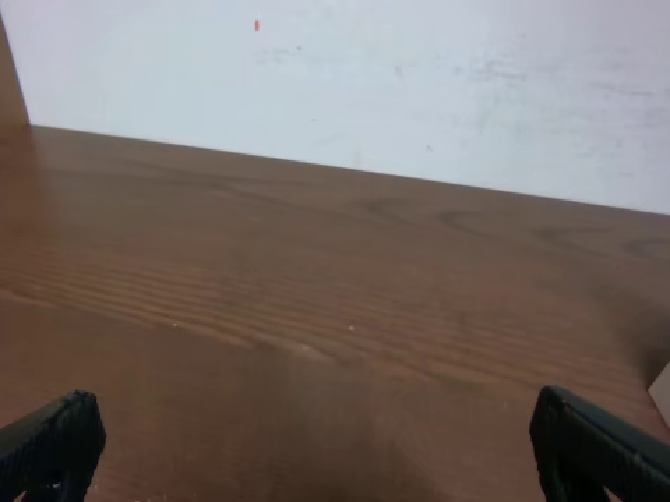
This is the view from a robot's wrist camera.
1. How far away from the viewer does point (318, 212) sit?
Point (318, 212) sits about 511 mm away.
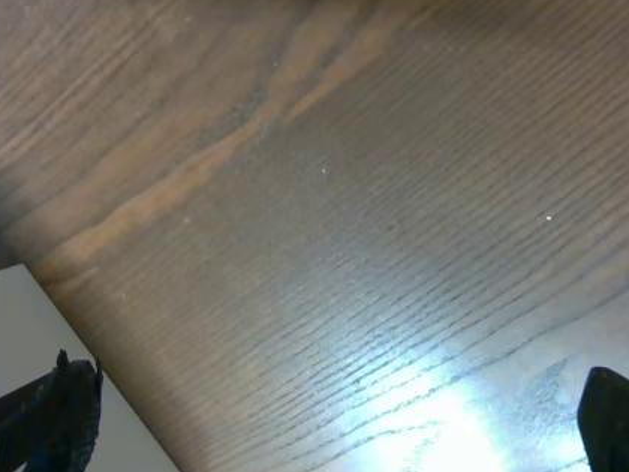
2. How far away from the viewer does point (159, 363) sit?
Point (159, 363) sits about 290 mm away.
